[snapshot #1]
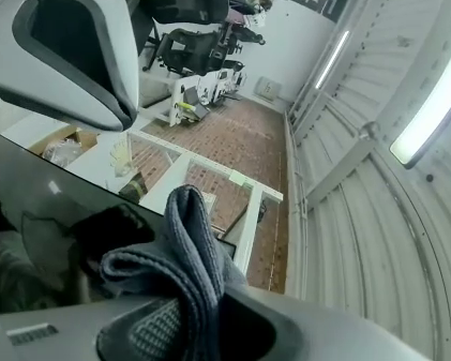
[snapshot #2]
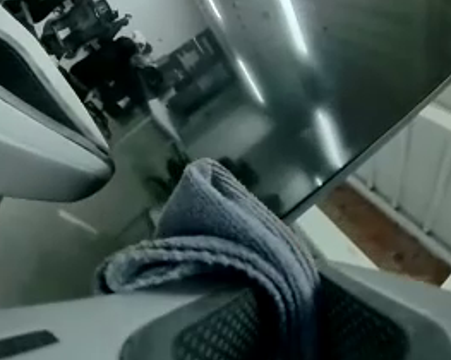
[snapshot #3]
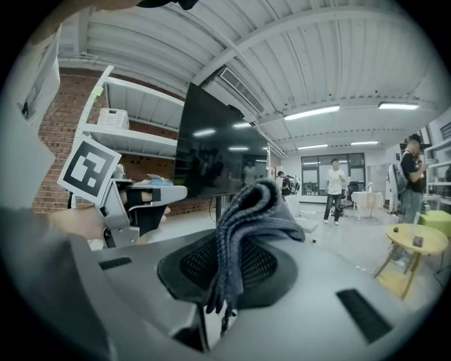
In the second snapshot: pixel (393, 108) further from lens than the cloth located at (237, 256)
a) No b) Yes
b)
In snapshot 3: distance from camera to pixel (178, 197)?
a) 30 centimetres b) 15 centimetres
b)
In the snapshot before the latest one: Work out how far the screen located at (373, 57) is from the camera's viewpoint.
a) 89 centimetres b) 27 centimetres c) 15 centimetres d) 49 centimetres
c)
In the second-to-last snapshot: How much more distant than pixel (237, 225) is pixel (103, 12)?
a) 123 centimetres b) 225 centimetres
b)
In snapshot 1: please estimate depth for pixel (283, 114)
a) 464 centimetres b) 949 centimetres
a)
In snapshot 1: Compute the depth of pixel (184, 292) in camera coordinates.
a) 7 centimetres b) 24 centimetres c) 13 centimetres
a)
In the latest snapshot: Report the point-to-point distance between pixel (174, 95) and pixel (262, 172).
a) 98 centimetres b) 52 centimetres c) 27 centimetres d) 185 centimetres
d)
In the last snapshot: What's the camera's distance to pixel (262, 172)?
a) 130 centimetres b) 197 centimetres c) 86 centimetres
a)
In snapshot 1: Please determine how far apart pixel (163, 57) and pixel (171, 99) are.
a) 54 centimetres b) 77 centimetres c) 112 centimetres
a)
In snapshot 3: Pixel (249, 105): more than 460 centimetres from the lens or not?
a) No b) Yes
a)
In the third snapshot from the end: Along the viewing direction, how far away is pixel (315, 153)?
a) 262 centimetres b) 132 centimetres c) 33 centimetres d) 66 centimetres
a)
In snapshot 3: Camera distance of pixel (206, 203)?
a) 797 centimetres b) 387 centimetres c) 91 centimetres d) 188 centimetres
d)
